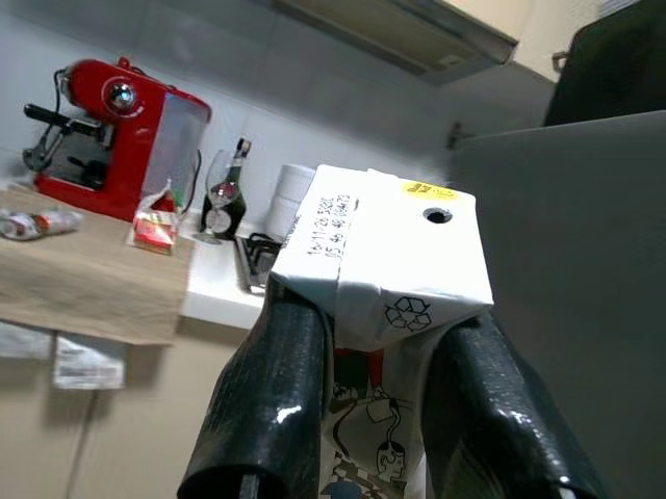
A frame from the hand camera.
Give the depth of the spot at (121,476) relative to the camera. Give it in centimeters. A rough figure will do.
Answer: 57cm
How far does the camera sit from the spot at (9,154), in centimeters? A rough figure will do.
Answer: 93cm
The spot at (256,138) is how far from the camera, in centimeters? A rough figure will do.
Answer: 107cm
Depth reading at the spot at (227,230), in centimeters? A rough figure will do.
Answer: 98cm
Compute the depth of the spot at (369,368) in camera coordinates. Give it in centimeters. A rough figure will do.
Answer: 8cm
Of the spot at (179,330) and the spot at (458,133), which lies nearer to the camera?
Answer: the spot at (179,330)
Roughly how far is the spot at (256,138) from the spot at (9,154) in the actual scene, in centimeters? A rough figure will do.
Answer: 55cm
